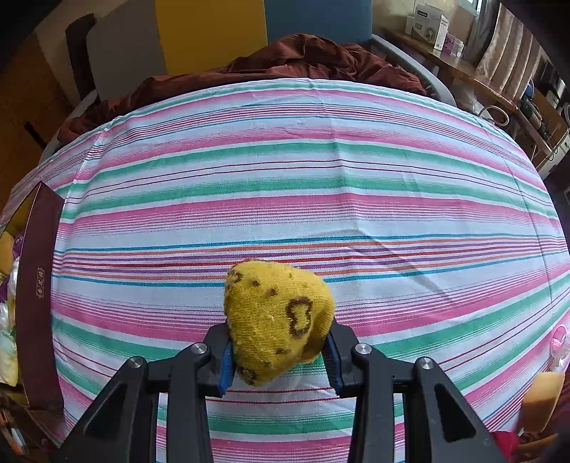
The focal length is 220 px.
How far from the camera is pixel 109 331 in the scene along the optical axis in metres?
0.129

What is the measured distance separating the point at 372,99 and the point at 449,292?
26.0 centimetres

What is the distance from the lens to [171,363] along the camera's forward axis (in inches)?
2.76

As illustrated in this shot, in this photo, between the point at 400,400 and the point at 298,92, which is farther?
the point at 298,92

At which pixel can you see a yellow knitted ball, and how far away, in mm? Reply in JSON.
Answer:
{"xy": [278, 317], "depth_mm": 80}

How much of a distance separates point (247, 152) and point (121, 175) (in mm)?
150

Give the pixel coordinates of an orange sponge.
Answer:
(541, 395)

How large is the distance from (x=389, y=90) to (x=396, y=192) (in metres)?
0.225

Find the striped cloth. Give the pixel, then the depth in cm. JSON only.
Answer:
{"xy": [302, 185], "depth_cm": 17.6}

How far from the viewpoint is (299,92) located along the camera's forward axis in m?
0.235

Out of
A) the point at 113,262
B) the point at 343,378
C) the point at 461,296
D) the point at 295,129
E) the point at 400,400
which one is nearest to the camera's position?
the point at 343,378

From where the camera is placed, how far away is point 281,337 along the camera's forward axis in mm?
78

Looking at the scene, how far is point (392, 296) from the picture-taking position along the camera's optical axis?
0.138 m

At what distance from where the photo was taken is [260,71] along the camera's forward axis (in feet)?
0.949

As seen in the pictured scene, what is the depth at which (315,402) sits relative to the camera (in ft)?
0.368

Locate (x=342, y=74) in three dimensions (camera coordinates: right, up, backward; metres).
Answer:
(0.135, 0.380, -0.352)

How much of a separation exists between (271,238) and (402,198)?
12.1 cm

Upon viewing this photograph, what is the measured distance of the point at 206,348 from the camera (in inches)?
2.97

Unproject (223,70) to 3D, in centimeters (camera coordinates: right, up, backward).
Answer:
(-12.7, 39.6, -35.5)

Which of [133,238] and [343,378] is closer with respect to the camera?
[343,378]
